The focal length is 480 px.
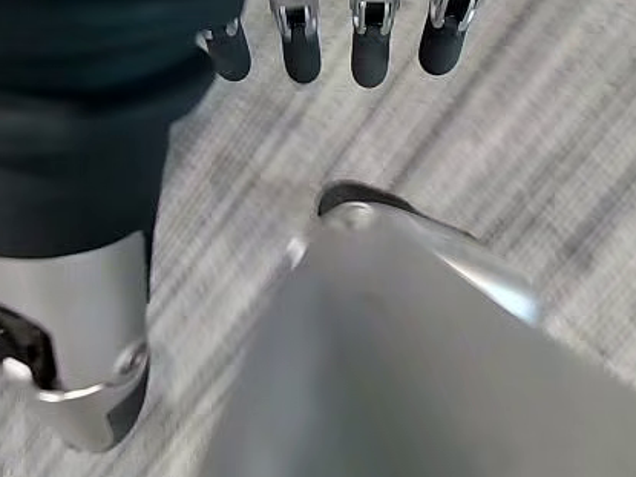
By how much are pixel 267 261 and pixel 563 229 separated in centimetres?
30.5

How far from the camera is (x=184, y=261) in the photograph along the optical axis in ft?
1.742

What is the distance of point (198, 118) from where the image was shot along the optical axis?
1.724 ft

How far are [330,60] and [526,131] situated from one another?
8.43 inches

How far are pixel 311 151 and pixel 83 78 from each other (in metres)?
0.460

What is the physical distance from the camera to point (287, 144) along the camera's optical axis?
507 mm

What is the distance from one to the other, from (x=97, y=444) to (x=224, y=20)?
0.070 metres

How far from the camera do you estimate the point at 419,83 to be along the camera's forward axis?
487 mm

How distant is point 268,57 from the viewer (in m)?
0.508

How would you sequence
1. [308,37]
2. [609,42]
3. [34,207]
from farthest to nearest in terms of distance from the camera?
[609,42] > [308,37] > [34,207]

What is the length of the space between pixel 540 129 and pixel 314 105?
23.2 cm

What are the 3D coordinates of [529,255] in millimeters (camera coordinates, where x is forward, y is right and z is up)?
(485, 215, -17)

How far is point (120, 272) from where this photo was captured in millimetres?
64

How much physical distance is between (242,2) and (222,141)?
1.533 ft

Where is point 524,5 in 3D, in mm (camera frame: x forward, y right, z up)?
(472, 209, 236)

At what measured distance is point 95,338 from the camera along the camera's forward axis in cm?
6.7

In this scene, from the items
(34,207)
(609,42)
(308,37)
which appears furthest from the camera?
(609,42)

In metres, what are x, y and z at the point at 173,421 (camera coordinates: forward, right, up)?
(0.537, -0.155, -0.196)

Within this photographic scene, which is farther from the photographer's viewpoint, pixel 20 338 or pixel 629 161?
pixel 629 161

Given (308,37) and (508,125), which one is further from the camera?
(508,125)

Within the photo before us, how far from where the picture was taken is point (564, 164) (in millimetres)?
477

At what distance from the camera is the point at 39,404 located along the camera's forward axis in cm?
7.2
